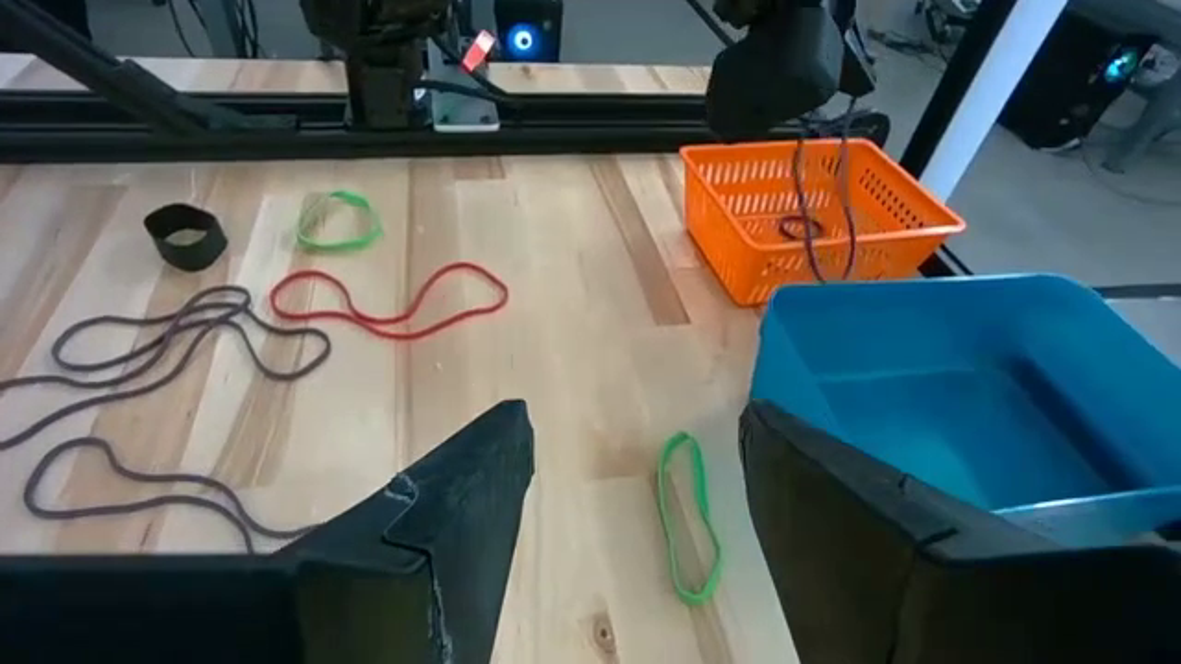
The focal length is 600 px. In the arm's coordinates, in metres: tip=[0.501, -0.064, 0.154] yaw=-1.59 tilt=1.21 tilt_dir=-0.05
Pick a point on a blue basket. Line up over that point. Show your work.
Blue basket: pixel (986, 379)
Spot straight below the gripper: below the image
Error right in the image ≈ 0.236 m
Error up in the image ≈ 0.174 m
Image right, in the arm's axes = (cos(yaw), sin(yaw)) = (cos(-1.59), sin(-1.59)) = (-0.019, -1.000)
Image up, in the arm's axes = (-sin(yaw), cos(yaw)) = (1.000, -0.019)
Move = error right * image right + error up * image up = 0.236 * (-0.019, -1.000) + 0.174 * (1.000, -0.019) = (0.170, -0.239) m
New position = tip + move = (0.501, -0.064) + (0.170, -0.239) = (0.671, -0.303) m
Distance to move = sqrt(0.170^2 + (-0.239)^2) = 0.293 m
Lined up to begin with (within 0.02 m)? 0.293 >= 0.02, so no
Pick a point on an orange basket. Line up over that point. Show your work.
Orange basket: pixel (740, 185)
Spot straight below the gripper: below the image
Error right in the image ≈ 0.106 m
Error up in the image ≈ 0.318 m
Image right, in the arm's axes = (cos(yaw), sin(yaw)) = (cos(-1.59), sin(-1.59)) = (-0.019, -1.000)
Image up, in the arm's axes = (-sin(yaw), cos(yaw)) = (1.000, -0.019)
Move = error right * image right + error up * image up = 0.106 * (-0.019, -1.000) + 0.318 * (1.000, -0.019) = (0.316, -0.112) m
New position = tip + move = (0.501, -0.064) + (0.316, -0.112) = (0.817, -0.176) m
Distance to move = sqrt(0.316^2 + (-0.112)^2) = 0.335 m
Lined up to begin with (within 0.02 m)? 0.335 >= 0.02, so no
